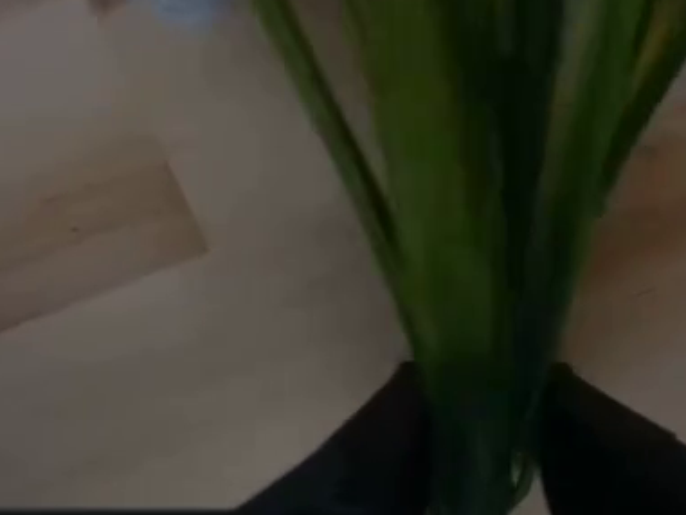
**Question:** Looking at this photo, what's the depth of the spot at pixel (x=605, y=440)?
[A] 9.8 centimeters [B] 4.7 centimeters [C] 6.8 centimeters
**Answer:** [C] 6.8 centimeters

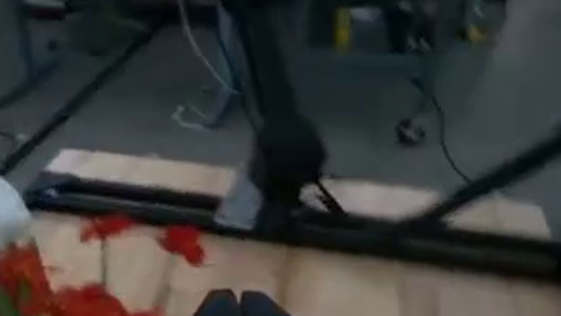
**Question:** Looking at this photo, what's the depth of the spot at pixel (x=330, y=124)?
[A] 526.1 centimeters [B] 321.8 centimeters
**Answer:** [B] 321.8 centimeters

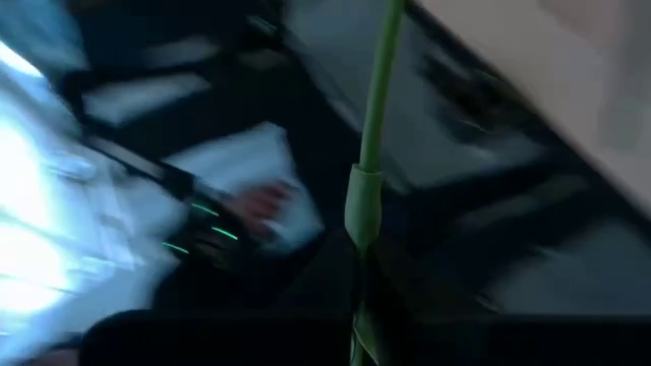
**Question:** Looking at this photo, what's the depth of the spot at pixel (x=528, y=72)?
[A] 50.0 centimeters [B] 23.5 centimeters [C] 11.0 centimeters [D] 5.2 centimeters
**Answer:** [B] 23.5 centimeters

